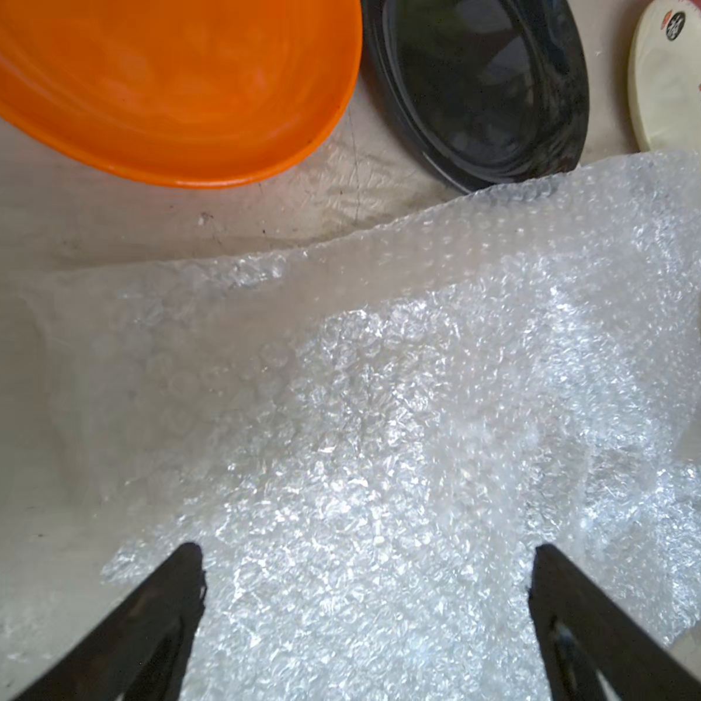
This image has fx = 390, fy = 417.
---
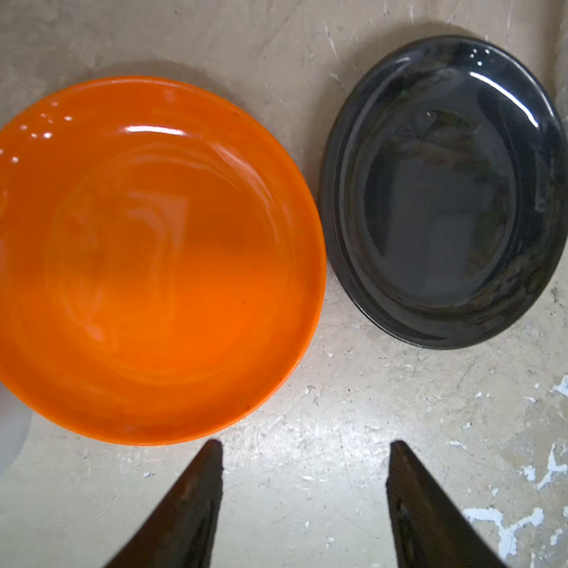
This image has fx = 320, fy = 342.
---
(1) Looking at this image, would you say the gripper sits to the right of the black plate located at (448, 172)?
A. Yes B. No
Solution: B
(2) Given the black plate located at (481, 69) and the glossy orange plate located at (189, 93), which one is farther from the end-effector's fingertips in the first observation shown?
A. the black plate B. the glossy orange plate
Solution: A
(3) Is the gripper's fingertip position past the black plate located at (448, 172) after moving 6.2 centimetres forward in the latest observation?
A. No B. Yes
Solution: A
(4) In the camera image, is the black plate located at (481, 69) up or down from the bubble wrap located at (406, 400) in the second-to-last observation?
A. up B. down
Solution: A
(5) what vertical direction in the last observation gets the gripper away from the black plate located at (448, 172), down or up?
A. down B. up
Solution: A
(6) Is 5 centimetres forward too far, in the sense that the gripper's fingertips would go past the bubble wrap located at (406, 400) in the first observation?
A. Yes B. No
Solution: B
